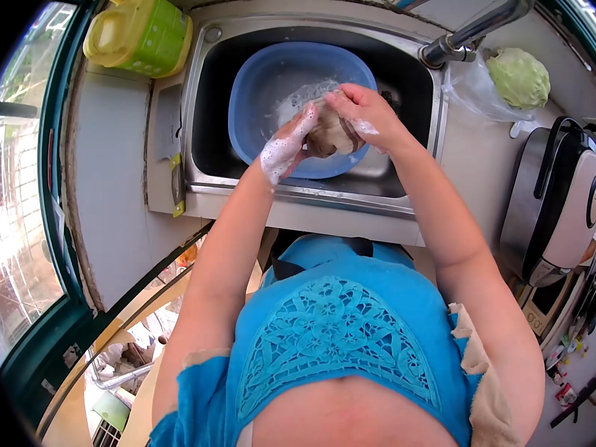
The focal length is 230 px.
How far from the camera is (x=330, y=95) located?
0.260m

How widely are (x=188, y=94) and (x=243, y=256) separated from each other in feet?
1.125

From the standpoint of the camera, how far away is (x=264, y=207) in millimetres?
332

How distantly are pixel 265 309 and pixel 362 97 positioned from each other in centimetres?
27.8

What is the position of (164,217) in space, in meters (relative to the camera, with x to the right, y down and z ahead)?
(-0.363, -0.018, 0.545)

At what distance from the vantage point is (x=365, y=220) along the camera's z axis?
40.9 centimetres

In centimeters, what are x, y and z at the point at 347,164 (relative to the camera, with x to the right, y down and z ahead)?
(10.7, -12.8, 47.9)

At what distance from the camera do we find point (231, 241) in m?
0.302

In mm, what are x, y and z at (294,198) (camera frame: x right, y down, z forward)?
(-6, -47, 420)

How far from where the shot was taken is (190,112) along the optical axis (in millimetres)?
389

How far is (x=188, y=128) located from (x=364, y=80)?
1.278ft

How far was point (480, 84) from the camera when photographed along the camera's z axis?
0.837 ft

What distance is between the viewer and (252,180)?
1.018ft

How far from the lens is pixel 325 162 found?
51.6 cm

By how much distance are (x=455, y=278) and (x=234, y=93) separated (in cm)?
53.9

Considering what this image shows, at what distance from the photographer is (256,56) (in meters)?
0.397
